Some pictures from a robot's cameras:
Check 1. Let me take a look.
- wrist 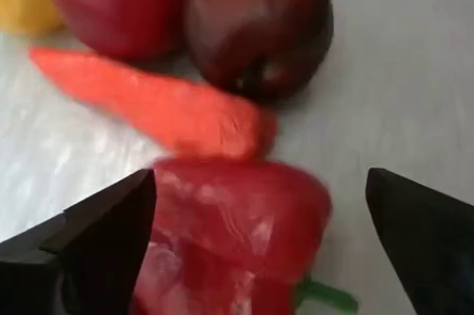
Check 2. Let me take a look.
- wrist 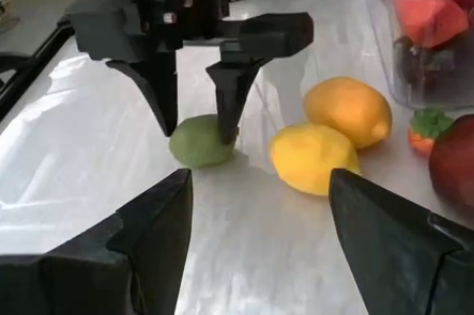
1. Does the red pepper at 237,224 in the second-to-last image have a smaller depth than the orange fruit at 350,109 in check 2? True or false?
True.
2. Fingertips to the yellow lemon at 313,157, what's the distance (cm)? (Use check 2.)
12.8 centimetres.
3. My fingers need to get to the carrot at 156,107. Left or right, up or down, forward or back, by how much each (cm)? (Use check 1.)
Left: 4.2 centimetres, then up: 1.1 centimetres, then forward: 4.9 centimetres.
